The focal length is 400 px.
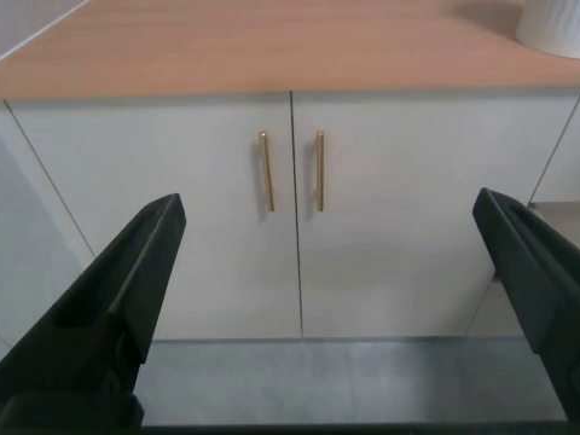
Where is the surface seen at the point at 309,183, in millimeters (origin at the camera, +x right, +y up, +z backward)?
(34, 56, -644)

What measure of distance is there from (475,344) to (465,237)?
49.1 cm

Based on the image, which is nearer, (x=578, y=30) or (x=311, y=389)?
(x=578, y=30)

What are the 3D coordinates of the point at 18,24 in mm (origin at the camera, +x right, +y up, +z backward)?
(-441, 314, -637)

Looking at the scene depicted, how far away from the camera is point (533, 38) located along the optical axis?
1.804ft

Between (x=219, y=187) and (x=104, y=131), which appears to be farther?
(x=219, y=187)

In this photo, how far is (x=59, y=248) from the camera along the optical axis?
28.53 inches

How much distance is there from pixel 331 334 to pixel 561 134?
0.66 metres

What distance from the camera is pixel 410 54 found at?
1.955ft

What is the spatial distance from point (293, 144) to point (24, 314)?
0.52m

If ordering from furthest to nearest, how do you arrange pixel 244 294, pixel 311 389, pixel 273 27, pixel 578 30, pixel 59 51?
pixel 311 389 → pixel 244 294 → pixel 273 27 → pixel 59 51 → pixel 578 30

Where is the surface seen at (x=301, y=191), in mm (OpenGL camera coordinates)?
(20, 43, -655)

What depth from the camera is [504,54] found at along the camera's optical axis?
59.1cm

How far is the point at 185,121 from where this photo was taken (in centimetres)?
56.8

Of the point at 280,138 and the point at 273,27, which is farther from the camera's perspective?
the point at 273,27

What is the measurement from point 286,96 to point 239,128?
8.6 centimetres

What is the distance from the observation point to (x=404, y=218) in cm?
69.2

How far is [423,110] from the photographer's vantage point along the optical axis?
550mm

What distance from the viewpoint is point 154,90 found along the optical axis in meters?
0.53

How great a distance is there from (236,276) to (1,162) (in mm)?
443

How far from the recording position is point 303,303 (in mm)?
881

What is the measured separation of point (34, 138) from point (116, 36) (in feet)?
0.75

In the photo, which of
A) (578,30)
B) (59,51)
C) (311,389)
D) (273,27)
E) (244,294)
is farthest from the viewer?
(311,389)
